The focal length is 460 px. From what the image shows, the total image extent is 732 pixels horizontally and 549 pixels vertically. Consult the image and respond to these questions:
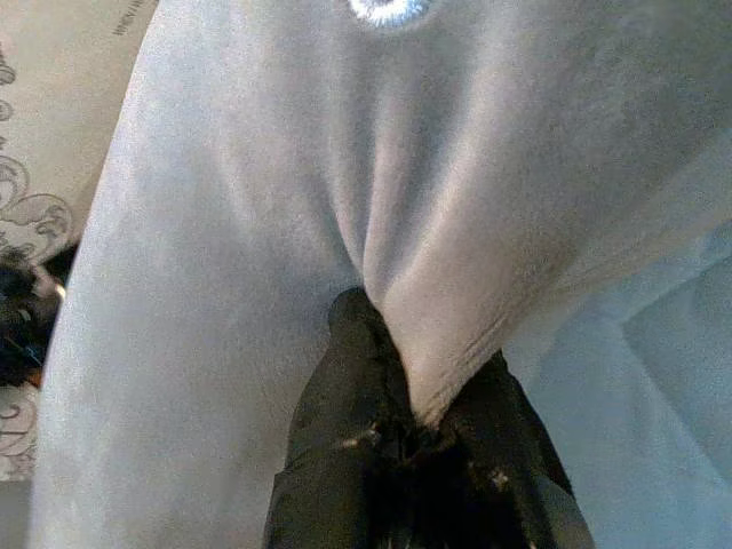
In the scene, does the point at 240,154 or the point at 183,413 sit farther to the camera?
the point at 183,413

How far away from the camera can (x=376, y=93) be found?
0.220ft

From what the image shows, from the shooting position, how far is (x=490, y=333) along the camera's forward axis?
6.3 centimetres

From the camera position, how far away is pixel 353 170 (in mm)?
76

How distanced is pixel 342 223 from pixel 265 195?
20 millimetres

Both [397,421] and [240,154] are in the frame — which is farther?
[240,154]

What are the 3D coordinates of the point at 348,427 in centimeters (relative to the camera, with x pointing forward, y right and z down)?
(6.0, -0.2, 2.0)

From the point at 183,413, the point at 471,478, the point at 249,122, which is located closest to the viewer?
the point at 471,478

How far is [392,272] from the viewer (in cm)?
7.3

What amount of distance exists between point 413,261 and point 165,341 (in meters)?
0.074

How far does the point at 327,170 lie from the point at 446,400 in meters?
0.042

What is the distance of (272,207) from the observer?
0.304ft

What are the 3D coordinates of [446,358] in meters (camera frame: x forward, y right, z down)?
(0.064, 0.011, 0.012)

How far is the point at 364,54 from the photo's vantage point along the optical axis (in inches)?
2.59

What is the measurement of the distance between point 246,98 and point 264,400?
0.066 m

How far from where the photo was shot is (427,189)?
6.6cm

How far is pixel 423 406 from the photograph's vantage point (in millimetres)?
64

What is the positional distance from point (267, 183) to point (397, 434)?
0.054m

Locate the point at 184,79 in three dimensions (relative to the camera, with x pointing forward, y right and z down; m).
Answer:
(0.096, -0.038, -0.040)

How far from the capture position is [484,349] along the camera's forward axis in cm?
6.3

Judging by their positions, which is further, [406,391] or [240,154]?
[240,154]

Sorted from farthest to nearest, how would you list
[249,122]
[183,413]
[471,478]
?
[183,413]
[249,122]
[471,478]
